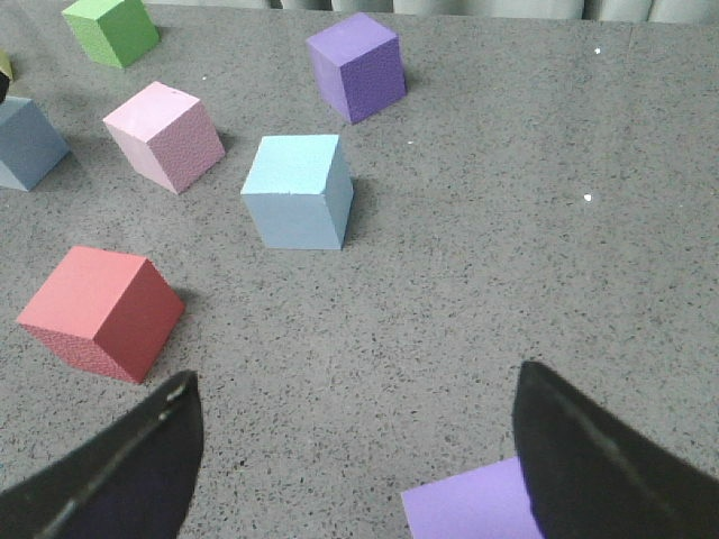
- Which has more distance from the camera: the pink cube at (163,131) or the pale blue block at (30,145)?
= pale blue block
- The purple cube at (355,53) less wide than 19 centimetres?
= yes
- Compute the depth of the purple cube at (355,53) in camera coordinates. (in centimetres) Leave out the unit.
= 45.9
